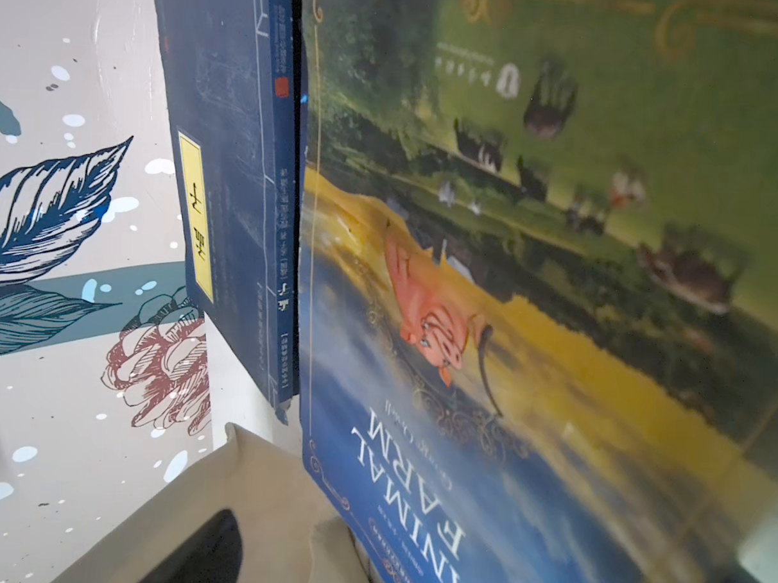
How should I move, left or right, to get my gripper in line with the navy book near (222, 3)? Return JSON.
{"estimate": "left"}
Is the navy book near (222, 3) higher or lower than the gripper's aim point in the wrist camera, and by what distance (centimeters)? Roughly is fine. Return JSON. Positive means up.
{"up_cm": 10}
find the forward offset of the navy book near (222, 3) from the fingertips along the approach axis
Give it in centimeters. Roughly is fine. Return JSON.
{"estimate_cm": 13}
